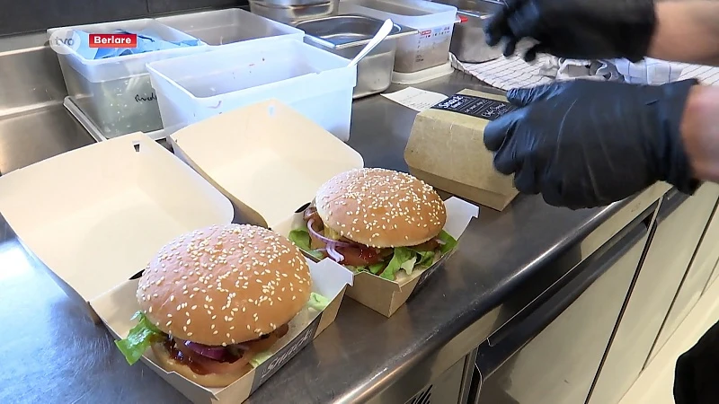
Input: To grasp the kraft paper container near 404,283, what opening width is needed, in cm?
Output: roughly 11.0 cm
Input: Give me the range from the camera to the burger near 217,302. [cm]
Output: roughly 54.6 cm
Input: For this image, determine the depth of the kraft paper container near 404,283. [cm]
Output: roughly 61.6 cm
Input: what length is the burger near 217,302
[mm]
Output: roughly 132 mm
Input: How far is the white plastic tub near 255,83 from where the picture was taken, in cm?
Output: roughly 88.2 cm
